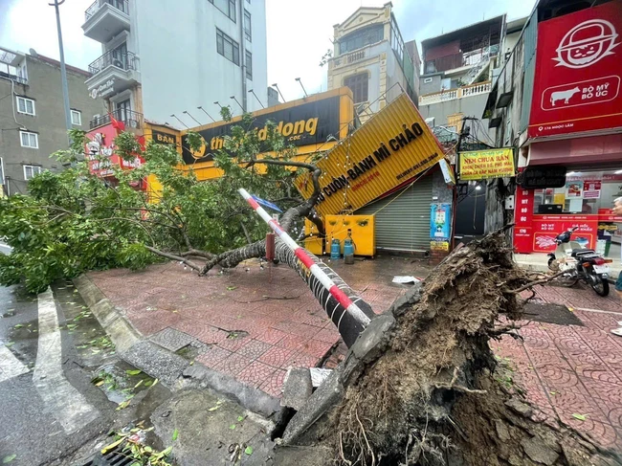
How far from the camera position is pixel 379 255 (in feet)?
28.9

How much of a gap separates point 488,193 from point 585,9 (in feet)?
30.2

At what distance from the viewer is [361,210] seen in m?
9.09

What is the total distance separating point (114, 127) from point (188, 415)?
1671 centimetres

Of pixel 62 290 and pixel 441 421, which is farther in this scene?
pixel 62 290

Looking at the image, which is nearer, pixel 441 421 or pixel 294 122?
pixel 441 421

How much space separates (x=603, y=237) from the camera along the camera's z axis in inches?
262

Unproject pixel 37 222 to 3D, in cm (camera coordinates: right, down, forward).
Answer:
(-588, -23, 573)

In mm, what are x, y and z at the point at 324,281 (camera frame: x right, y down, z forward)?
(116, 409, 2230)

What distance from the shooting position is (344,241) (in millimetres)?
8500

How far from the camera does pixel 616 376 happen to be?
2.38m

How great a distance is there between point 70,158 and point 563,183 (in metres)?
12.8

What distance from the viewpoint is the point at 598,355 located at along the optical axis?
272 centimetres

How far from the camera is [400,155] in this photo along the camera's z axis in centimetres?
777

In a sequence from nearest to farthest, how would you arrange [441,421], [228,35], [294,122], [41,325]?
[441,421] < [41,325] < [294,122] < [228,35]

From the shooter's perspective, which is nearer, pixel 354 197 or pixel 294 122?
pixel 354 197

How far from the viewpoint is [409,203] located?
8.40 metres

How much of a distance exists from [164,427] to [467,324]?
7.39 feet

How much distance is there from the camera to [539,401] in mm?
2057

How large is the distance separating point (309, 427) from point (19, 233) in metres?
7.20

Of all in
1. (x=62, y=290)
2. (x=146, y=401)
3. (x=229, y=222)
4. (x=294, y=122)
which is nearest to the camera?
(x=146, y=401)

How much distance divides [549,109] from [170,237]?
10.8m

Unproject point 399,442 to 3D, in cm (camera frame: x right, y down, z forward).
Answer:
(41, 96, 123)
